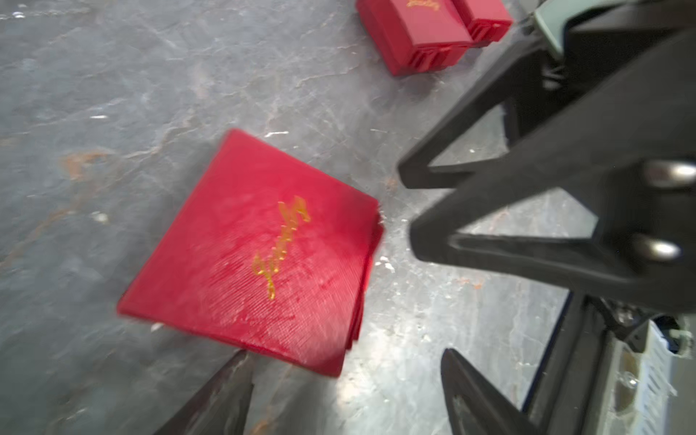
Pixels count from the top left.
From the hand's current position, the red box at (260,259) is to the left.
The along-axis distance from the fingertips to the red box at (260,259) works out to 2.2 centimeters.
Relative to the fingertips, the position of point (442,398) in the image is lower.
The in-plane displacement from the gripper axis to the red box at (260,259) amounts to 3.6 centimeters to the left and 2.8 centimeters up.
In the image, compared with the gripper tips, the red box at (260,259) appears higher.
